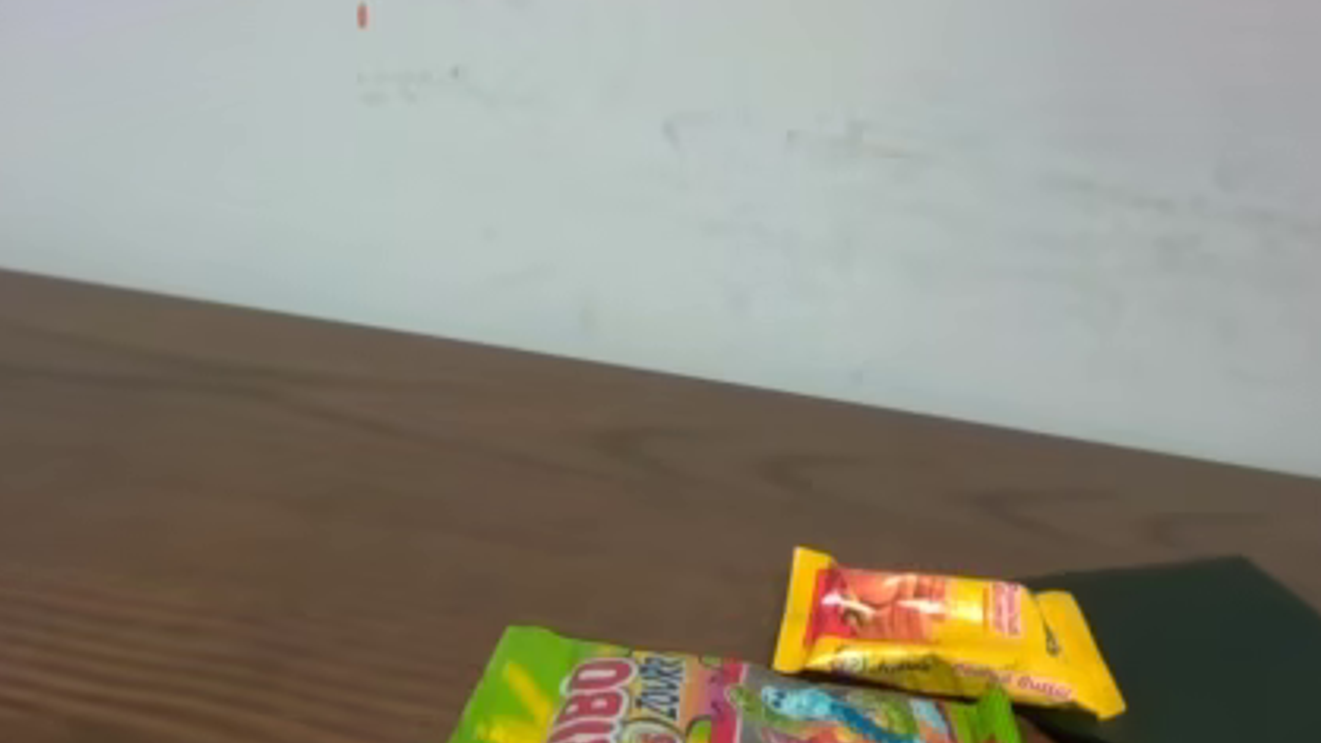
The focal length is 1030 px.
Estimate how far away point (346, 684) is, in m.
0.351
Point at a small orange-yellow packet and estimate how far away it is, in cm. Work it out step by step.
Location: (959, 637)
Endpoints: (785, 608), (1101, 656)
Span in the image = sqrt((1101 - 785)^2 + (656 - 608)^2) = 320 px
True span ≈ 12.1 cm
Distance from the camera = focal length * true span / span in the image = 1030 * 12.1 / 320 = 38.9 cm
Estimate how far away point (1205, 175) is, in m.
0.537
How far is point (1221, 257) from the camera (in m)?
0.559
